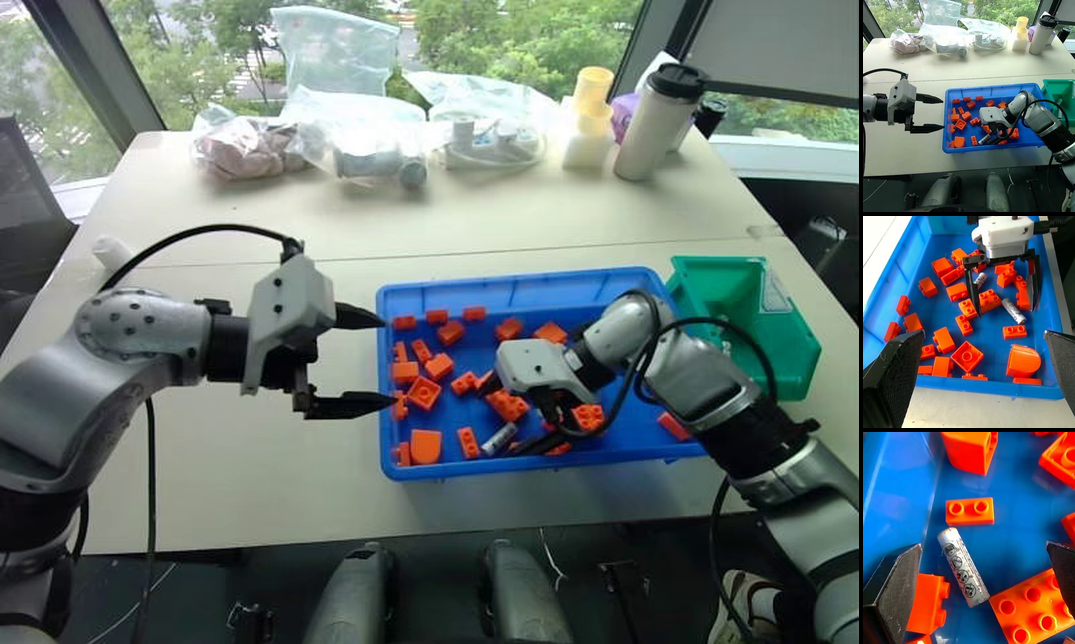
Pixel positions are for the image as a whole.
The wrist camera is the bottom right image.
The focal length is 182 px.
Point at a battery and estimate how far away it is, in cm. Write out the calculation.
Pixel: (963, 567)
Endpoints: (945, 530), (980, 603)
Size in pixels = sqrt((980 - 945)**2 + (603 - 530)**2) = 81 px
Physical size ~ 5.0 cm
Distance from the camera = focal length * physical size / size in pixels = 182 * 5.0 / 81 = 11.2 cm
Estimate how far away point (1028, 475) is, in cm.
13.3
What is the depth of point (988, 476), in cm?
13.7
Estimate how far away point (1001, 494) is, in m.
0.132
